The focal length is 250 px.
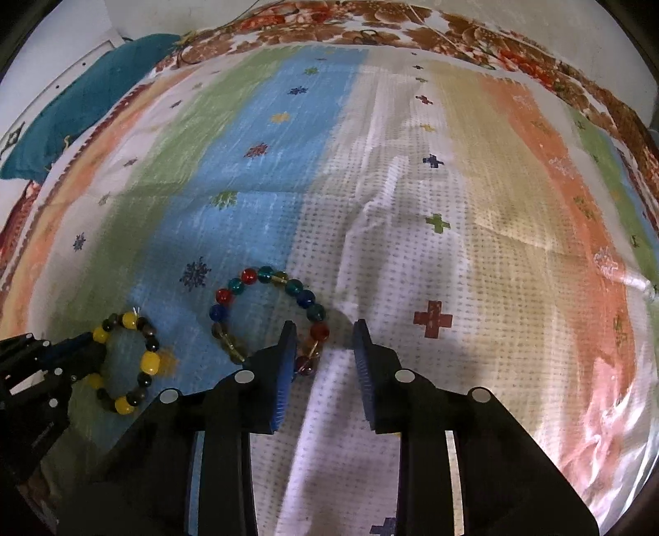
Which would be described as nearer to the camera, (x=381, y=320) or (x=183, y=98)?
(x=381, y=320)

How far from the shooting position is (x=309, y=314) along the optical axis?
0.123 meters

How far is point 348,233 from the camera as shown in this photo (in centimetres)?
14.2

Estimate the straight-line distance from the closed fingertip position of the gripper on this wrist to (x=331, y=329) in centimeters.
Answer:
1.1

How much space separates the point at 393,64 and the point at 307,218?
1.003ft

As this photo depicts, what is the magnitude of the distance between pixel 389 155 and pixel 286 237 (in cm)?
9.9

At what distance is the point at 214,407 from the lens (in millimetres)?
61

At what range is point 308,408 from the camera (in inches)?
4.13

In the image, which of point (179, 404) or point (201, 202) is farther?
point (201, 202)

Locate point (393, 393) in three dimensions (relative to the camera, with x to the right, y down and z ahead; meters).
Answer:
(0.020, 0.039, 0.071)

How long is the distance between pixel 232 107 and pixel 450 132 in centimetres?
23.5

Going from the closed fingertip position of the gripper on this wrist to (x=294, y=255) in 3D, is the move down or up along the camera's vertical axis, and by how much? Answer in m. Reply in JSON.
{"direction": "up", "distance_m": 0.045}

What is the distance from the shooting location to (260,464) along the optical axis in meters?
0.093

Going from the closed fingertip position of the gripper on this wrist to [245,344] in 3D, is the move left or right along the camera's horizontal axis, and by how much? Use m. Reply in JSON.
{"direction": "left", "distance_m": 0.044}

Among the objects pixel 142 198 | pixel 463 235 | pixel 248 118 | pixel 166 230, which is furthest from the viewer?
pixel 248 118

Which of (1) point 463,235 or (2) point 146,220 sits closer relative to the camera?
(1) point 463,235

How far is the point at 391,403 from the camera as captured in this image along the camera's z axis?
67mm

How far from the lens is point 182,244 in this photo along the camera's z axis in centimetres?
15.5

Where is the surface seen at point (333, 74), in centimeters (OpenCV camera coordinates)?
(0.6, -24.7, 25.2)

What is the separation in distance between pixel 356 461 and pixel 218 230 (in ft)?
0.514

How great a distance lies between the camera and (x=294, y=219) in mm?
151

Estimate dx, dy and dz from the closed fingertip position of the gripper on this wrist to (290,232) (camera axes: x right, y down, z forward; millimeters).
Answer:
(-24, -58, 18)

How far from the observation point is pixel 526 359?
0.331 ft

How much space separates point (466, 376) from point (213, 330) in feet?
0.440

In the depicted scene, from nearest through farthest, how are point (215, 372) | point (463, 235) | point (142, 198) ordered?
point (215, 372)
point (463, 235)
point (142, 198)

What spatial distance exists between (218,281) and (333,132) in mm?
149

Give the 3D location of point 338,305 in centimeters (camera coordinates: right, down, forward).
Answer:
(0.5, 1.8, 12.6)
